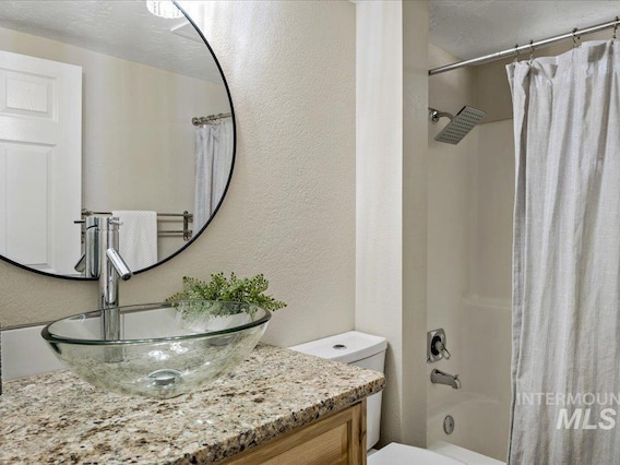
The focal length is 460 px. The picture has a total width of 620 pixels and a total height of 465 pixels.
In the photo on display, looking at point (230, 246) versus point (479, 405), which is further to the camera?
point (479, 405)

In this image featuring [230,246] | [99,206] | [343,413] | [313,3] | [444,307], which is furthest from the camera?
[444,307]

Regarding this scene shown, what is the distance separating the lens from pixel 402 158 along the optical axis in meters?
1.79

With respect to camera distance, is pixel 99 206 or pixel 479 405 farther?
pixel 479 405

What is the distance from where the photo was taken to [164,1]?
1314 millimetres

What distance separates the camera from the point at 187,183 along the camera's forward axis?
1.36 metres

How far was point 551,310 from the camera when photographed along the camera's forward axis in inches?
64.6

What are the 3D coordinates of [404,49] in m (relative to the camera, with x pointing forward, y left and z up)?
(1.81, -0.37, 0.72)

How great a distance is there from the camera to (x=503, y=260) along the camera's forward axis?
2.64 meters

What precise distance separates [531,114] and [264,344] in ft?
4.22

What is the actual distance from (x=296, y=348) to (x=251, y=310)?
59cm

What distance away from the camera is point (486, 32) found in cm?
230

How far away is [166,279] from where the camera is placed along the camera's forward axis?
52.0 inches

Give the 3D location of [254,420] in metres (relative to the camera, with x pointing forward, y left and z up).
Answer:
(0.81, 0.10, -0.33)

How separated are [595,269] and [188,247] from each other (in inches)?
53.1

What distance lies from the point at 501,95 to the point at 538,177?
1.16 m

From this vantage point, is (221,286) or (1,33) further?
(221,286)

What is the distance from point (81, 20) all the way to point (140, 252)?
612mm

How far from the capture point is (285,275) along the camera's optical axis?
1654 mm

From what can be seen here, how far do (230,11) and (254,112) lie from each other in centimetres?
33

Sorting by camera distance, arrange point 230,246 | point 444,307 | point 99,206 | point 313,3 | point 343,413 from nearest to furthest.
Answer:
point 343,413
point 99,206
point 230,246
point 313,3
point 444,307

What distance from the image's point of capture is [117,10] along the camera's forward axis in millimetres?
1235

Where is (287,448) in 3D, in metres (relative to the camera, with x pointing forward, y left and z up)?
(0.87, 0.04, -0.41)
